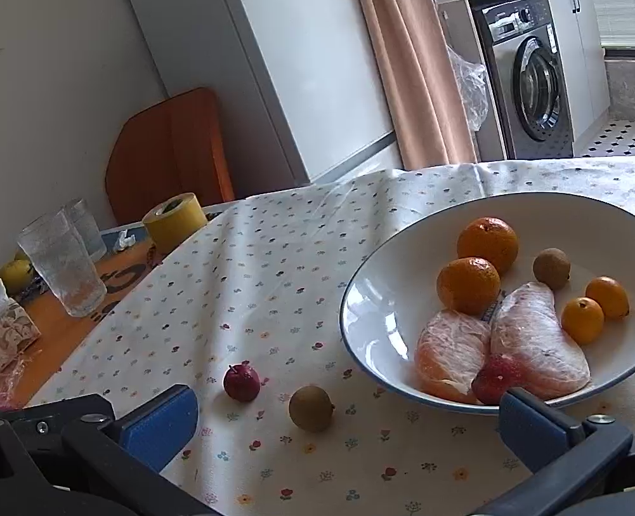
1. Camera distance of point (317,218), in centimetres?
Approximately 51 cm.
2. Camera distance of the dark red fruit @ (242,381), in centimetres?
Approximately 29 cm.
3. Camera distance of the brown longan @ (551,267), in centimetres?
Approximately 27 cm.
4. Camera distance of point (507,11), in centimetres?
Approximately 147 cm.
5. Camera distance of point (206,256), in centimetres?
Approximately 52 cm.
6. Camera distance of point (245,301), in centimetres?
Approximately 40 cm.
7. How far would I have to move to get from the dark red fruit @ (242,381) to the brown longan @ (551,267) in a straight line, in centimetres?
Approximately 21 cm.
